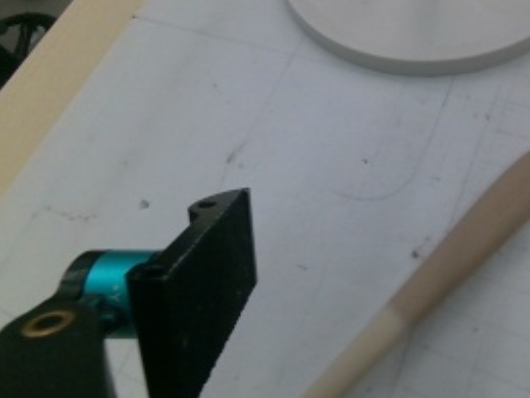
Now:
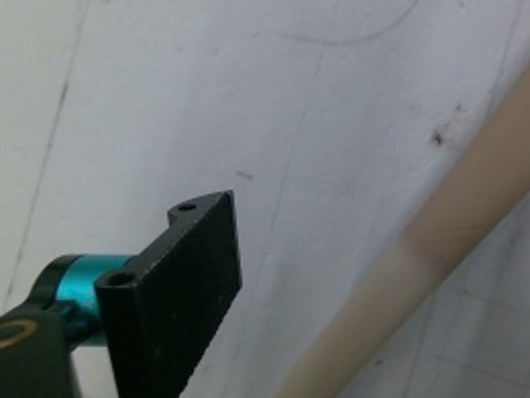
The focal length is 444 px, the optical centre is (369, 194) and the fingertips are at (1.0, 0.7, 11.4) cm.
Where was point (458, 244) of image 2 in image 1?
[420, 308]
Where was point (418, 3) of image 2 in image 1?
[409, 182]
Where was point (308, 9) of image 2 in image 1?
[350, 180]
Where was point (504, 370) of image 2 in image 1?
out of view
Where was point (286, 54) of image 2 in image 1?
[334, 202]
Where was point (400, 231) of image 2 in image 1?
[387, 302]
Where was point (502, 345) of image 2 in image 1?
[447, 384]
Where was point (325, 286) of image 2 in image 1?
[340, 337]
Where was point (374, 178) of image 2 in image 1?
[376, 274]
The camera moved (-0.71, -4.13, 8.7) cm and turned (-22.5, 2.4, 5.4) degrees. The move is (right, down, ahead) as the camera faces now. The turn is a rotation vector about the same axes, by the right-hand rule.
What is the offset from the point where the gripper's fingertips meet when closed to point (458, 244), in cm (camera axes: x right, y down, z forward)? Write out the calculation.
In image 1: (420, 308)
Lens distortion: small
Corrected for the turn = (420, 308) rotated by (22.5, -2.4, -5.4) degrees = (402, 127)
Shift in y = 127 - 244 = -117 px
Pixels from centre = 127 - 194 = -67 px
Depth = (focal length * move down - pixels from centre * move ahead) / shift = (444 * (-4.13) - (-67) * 8.7) / (-117) = (-1833.72 - (-582.9)) / (-117) = -1250.82 / (-117) = 10.7 cm
Right of the camera = (x - centre x) * depth / focal length = (458 - 369) * 10.7 / 444 = 2.1 cm
Down from the camera = (y - centre y) * depth / focal length = (244 - 194) * 10.7 / 444 = 1.2 cm
From the fingertips = (right, down, depth) - fingertips = (2.1, 1.2, 10.7) - (1.0, 0.7, 11.4) = (1.1, 0.5, -0.7) cm
Would closing now pinch that exact spot? yes
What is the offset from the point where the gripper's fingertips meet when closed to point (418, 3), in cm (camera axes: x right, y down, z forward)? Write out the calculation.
In image 1: (409, 182)
Lens distortion: small
Corrected for the turn = (409, 182) rotated by (22.5, -2.4, -5.4) degrees = (383, -7)
Shift in x = 383 - 418 = -35 px
Pixels from centre = 383 - 369 = 14 px
Depth = (focal length * move right - pixels from centre * move ahead) / shift = (444 * (-0.71) - 14 * 8.7) / (-35) = (-315.24 - 121.8) / (-35) = -437.04 / (-35) = 12.5 cm
Right of the camera = (x - centre x) * depth / focal length = (418 - 369) * 12.5 / 444 = 1.4 cm
Down from the camera = (y - centre y) * depth / focal length = (3 - 194) * 12.5 / 444 = -5.4 cm
From the fingertips = (right, down, depth) - fingertips = (1.4, -5.4, 12.5) - (1.0, 0.7, 11.4) = (0.4, -6.1, 1.1) cm
Would closing now pinch that exact spot? no
